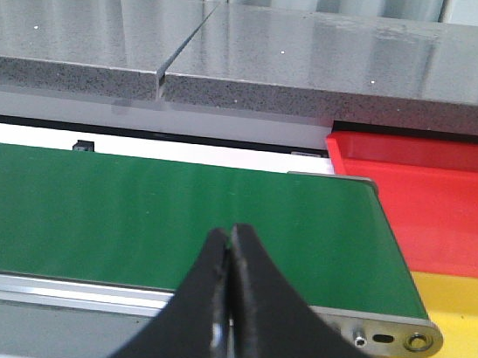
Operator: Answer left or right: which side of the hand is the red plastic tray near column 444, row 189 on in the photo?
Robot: Right.
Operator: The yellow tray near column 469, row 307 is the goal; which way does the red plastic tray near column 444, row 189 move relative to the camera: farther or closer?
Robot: Closer.
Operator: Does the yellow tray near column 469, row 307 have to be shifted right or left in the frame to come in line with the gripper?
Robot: Left.
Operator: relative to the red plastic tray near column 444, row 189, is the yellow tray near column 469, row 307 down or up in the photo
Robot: Down.
